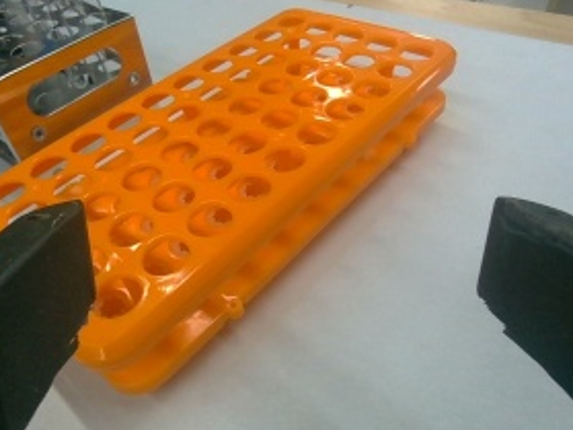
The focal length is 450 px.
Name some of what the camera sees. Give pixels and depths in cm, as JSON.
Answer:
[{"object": "empty orange rack", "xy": [231, 184], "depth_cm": 18.7}]

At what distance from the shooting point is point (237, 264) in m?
0.168

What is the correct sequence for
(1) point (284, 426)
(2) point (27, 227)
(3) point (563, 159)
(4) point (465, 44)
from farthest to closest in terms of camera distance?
(4) point (465, 44), (3) point (563, 159), (1) point (284, 426), (2) point (27, 227)

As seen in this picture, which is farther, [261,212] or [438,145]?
[438,145]

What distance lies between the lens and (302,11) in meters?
0.305

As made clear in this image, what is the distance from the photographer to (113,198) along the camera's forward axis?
188 millimetres

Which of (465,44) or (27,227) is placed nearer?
(27,227)

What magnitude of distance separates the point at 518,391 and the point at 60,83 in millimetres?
274

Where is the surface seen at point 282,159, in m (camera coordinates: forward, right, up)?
(0.203, -0.002, 0.025)

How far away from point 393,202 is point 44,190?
0.562 feet

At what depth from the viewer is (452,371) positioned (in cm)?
17.5

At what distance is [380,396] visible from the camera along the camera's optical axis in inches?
6.66

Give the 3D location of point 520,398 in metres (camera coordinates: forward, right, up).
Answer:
(0.165, 0.084, -0.066)

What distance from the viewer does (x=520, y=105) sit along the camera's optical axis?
0.294 meters

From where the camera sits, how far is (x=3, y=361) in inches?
2.46

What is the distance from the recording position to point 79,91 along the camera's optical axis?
263mm

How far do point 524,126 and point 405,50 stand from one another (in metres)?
0.087

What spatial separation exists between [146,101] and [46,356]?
19.3 cm
